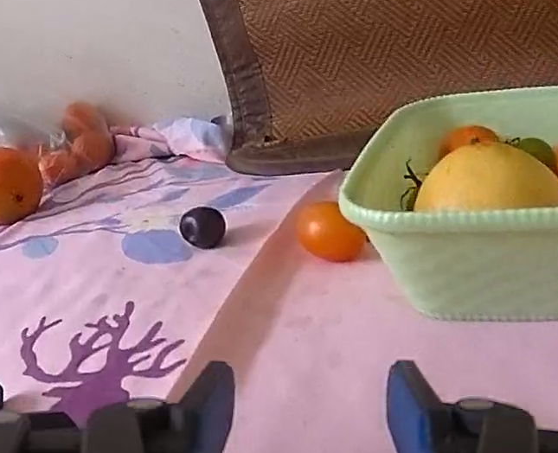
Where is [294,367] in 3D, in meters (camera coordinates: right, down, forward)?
(0.006, 0.054, 0.244)

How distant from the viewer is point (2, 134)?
0.524 meters

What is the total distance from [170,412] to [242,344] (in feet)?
0.546

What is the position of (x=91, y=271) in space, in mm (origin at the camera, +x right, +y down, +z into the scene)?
(-110, 26, 368)

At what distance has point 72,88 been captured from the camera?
635mm

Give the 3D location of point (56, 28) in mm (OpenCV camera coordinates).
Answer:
(-226, -200, 606)

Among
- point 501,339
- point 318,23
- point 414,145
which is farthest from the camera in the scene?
point 318,23

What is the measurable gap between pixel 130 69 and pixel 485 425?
22.52 inches

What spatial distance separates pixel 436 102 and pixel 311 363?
0.186m

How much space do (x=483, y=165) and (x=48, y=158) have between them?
0.449m

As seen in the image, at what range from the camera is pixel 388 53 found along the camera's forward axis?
1.633 feet

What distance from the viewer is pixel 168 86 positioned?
1.959 feet

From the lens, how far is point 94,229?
433mm

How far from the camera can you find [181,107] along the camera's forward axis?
1.982 ft

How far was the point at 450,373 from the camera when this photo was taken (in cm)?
22.0

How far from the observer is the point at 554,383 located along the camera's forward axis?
20.0 centimetres

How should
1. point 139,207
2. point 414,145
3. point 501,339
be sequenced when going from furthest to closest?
point 139,207 > point 414,145 > point 501,339

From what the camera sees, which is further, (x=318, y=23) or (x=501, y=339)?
(x=318, y=23)

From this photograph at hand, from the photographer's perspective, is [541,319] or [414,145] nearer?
[541,319]

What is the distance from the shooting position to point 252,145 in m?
0.539

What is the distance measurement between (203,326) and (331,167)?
0.210m

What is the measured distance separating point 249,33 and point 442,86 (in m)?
0.169
